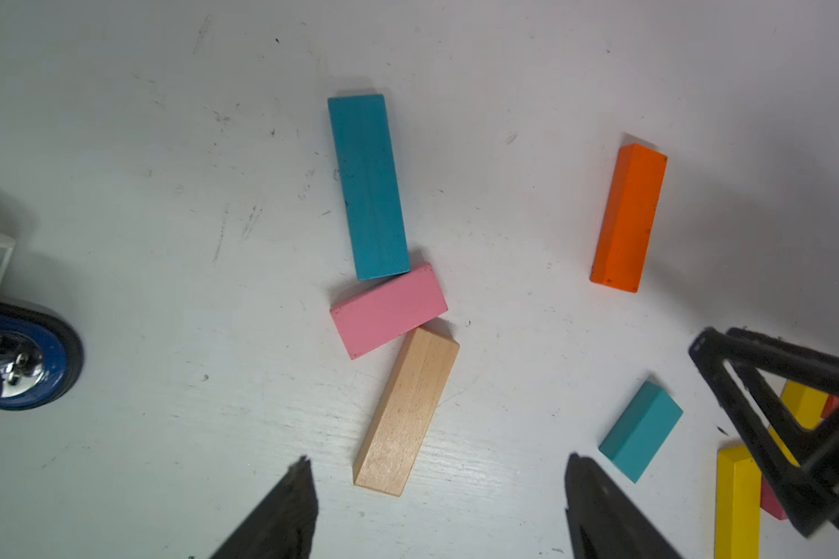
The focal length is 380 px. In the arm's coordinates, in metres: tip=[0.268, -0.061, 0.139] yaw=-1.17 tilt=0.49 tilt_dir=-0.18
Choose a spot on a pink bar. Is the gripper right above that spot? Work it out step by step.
Pink bar: at (380, 314)
Spot straight below the gripper: (389, 348)
Gap right in the picture ≈ -0.004 m
Gap up in the picture ≈ 0.018 m
Picture right, in the arm's axes = (cos(yaw), sin(yaw)) = (cos(-1.17), sin(-1.17)) = (0.390, -0.921)
Picture up, in the arm's axes = (-sin(yaw), cos(yaw)) = (0.921, 0.390)
Move = gap right * picture right + gap up * picture up = -0.004 * (0.390, -0.921) + 0.018 * (0.921, 0.390) = (0.015, 0.011) m
New position = tip + move = (0.268, -0.061) + (0.015, 0.011) = (0.283, -0.050) m
Length of the move = sqrt(0.015^2 + 0.011^2) = 0.019 m
Lined up (within 0.02 m)? 0.019 < 0.02, so yes
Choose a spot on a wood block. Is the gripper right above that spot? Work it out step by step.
Wood block: at (414, 386)
Spot straight below the gripper: (389, 348)
Gap right in the picture ≈ 0.014 m
Gap up in the picture ≈ -0.021 m
Picture right, in the arm's axes = (cos(yaw), sin(yaw)) = (cos(-1.17), sin(-1.17)) = (0.390, -0.921)
Picture up, in the arm's axes = (-sin(yaw), cos(yaw)) = (0.921, 0.390)
Move = gap right * picture right + gap up * picture up = 0.014 * (0.390, -0.921) + (-0.021) * (0.921, 0.390) = (-0.014, -0.021) m
New position = tip + move = (0.268, -0.061) + (-0.014, -0.021) = (0.254, -0.082) m
Length of the move = sqrt((-0.014)^2 + (-0.021)^2) = 0.025 m
Lined up (within 0.02 m)? 0.025 >= 0.02, so no
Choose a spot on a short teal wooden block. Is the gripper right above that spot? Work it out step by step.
Short teal wooden block: at (645, 424)
Spot straight below the gripper: (389, 348)
Gap right in the picture ≈ 0.178 m
Gap up in the picture ≈ -0.065 m
Picture right, in the arm's axes = (cos(yaw), sin(yaw)) = (cos(-1.17), sin(-1.17)) = (0.390, -0.921)
Picture up, in the arm's axes = (-sin(yaw), cos(yaw)) = (0.921, 0.390)
Move = gap right * picture right + gap up * picture up = 0.178 * (0.390, -0.921) + (-0.065) * (0.921, 0.390) = (0.010, -0.189) m
New position = tip + move = (0.268, -0.061) + (0.010, -0.189) = (0.278, -0.250) m
Length of the move = sqrt(0.010^2 + (-0.189)^2) = 0.189 m
Lined up (within 0.02 m)? 0.189 >= 0.02, so no
